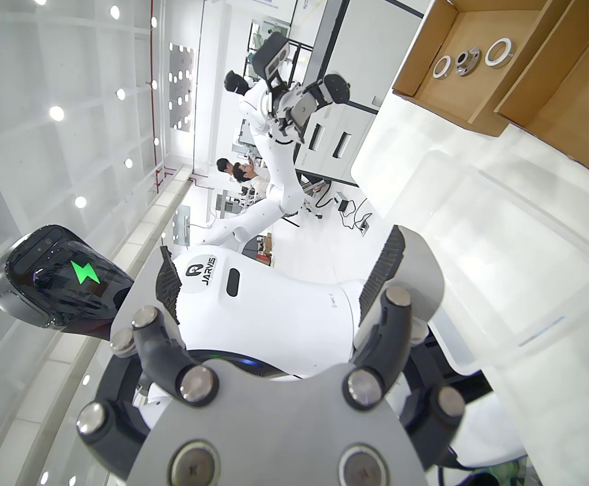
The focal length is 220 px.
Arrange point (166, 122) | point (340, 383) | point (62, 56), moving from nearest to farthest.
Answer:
1. point (340, 383)
2. point (62, 56)
3. point (166, 122)

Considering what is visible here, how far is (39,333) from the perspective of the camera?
10.022 ft

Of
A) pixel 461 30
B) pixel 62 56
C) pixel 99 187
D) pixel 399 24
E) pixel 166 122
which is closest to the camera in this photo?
pixel 461 30

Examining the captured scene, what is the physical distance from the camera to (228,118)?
5.191 metres

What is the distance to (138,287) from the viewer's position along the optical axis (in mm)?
93

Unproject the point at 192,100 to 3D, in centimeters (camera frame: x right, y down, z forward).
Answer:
(-209.4, -309.1, 507.6)

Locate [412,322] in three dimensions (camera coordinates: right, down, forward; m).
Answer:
(0.041, 0.029, 0.068)

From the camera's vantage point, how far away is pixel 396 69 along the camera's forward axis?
2.818 feet

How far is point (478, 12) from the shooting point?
15.56 inches

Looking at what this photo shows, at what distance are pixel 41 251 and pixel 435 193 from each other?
0.765 metres

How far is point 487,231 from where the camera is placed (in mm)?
341

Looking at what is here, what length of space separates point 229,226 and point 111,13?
15.928 feet

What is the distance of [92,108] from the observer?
3.343 m

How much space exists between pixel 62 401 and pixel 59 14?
5.318 metres

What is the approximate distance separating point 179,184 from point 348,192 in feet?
15.587

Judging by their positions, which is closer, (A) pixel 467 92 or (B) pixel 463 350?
(B) pixel 463 350

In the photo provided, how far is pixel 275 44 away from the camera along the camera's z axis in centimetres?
34.6

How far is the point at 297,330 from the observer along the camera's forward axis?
42.4 centimetres

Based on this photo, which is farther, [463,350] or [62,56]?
[62,56]

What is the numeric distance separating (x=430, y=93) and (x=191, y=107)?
5.927 metres

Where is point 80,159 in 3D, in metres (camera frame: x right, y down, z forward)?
(-3.185, -1.161, 3.378)

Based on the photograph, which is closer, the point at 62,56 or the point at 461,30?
the point at 461,30

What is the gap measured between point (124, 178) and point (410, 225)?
17.833 feet
